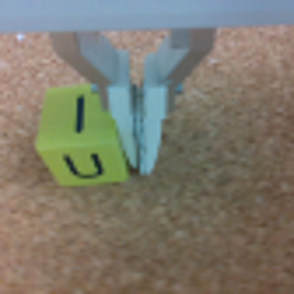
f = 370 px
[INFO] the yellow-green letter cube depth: 17.0 cm
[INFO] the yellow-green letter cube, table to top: 2.5 cm
